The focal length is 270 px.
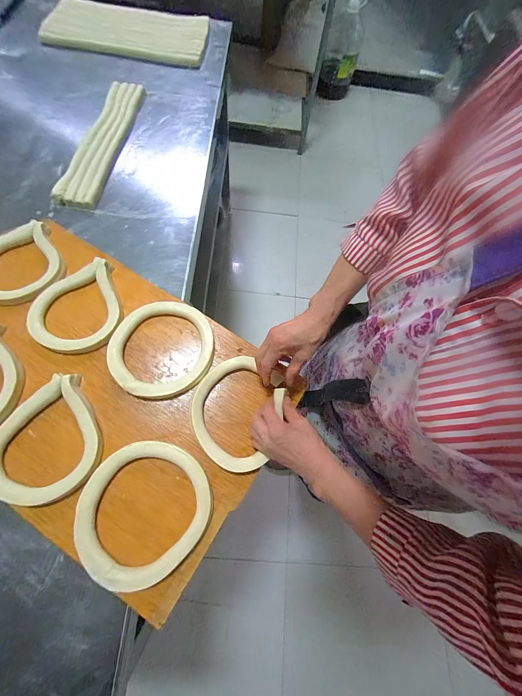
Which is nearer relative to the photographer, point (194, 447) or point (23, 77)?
point (194, 447)

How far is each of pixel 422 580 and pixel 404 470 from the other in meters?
0.105

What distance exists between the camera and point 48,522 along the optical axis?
38.2 centimetres

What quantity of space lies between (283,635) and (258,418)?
118.4 cm

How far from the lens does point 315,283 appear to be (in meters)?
1.580

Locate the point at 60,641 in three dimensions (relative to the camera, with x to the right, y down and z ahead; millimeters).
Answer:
(-252, 370, 336)

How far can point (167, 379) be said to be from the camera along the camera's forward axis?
461mm

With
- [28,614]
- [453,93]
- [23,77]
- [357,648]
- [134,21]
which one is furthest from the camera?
[453,93]

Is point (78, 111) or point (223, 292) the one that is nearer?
point (78, 111)

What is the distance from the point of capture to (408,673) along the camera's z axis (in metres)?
1.143

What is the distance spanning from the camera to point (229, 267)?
160.3 cm

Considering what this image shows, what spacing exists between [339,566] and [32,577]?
3.648ft

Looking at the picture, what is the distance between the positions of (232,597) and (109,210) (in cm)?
135.1

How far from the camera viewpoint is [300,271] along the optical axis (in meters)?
1.632

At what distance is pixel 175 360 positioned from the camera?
0.479 m

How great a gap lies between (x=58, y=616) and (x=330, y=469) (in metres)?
0.400

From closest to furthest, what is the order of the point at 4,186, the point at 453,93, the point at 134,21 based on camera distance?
1. the point at 4,186
2. the point at 134,21
3. the point at 453,93

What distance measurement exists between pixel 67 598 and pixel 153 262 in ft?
1.801

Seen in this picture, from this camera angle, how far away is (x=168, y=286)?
54.0 cm

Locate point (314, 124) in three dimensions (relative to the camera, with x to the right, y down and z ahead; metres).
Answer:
(0.425, -1.782, 2.132)

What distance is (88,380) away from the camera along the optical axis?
17.63 inches

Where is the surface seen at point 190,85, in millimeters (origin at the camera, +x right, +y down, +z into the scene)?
(-213, -791, 806)
